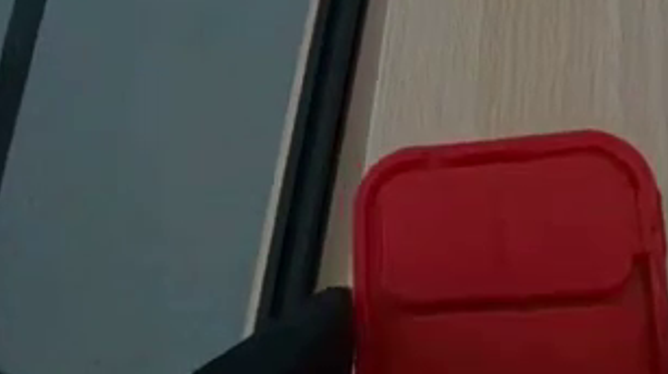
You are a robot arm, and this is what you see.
(1) What distance separates the spot at column 279, row 362 from the camera? Round it.
Solution: about 8 cm
(2) If I drew a straight line from the spot at column 540, row 333 to the spot at column 601, row 218, how long would it be? Round it.
Solution: about 2 cm
(3) Going by depth from the camera, is the spot at column 601, row 218 the nearer one relative to the spot at column 70, row 138? (Y/N)
Solution: Y
(4) Tell me: the spot at column 540, row 333 or the spot at column 35, row 144, which is nearer the camera?
Solution: the spot at column 540, row 333
(5) Which is closer to the camera if you compare the spot at column 170, row 175 and the red box near column 518, row 355?
Solution: the red box near column 518, row 355
(6) If I drew a straight line from the spot at column 279, row 362 to the red box near column 518, row 355, how long would it be? Round it.
Solution: about 4 cm
(7) Work out how far the spot at column 35, row 144 is from the spot at column 99, row 305. Round it.
Solution: about 32 cm
(8) From where this photo was taken, how far away is the spot at column 99, row 305? Round it.
Solution: about 123 cm
